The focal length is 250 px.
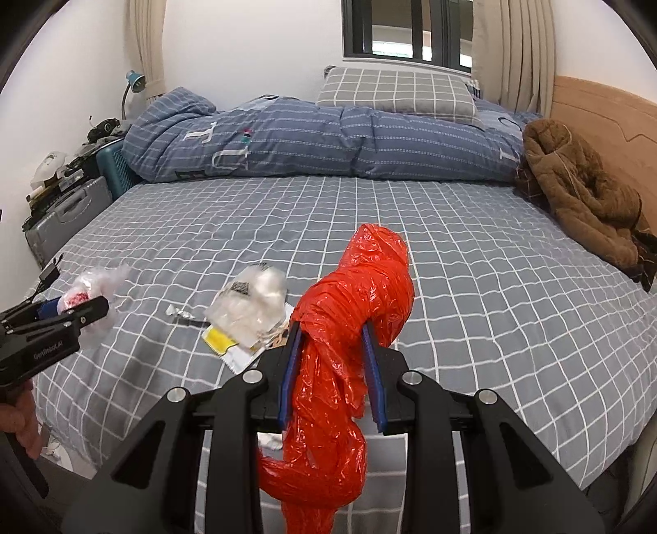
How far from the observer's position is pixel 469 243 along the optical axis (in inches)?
17.57

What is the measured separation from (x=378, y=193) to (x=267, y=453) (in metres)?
0.643

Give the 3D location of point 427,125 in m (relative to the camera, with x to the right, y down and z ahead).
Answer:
(0.290, -0.443, 0.664)

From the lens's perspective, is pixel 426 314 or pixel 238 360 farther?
pixel 426 314

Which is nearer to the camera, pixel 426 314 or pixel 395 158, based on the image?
pixel 426 314

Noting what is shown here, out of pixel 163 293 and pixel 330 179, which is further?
pixel 330 179

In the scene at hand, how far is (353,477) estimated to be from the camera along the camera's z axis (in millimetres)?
68

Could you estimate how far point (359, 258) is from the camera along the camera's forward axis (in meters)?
0.148

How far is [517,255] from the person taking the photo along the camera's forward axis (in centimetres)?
40.4

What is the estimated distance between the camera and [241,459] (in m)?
0.042

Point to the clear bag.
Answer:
[88, 294]

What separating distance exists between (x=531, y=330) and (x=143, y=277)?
644 millimetres

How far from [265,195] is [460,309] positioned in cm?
57.1

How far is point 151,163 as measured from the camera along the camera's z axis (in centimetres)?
78.8

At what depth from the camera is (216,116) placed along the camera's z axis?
0.750 meters

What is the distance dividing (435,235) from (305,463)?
1.565 ft

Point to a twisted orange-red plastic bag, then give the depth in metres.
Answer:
(361, 296), 0.118 metres

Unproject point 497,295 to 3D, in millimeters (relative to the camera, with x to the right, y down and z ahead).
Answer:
(252, 42, 332)

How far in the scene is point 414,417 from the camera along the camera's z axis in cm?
5.9
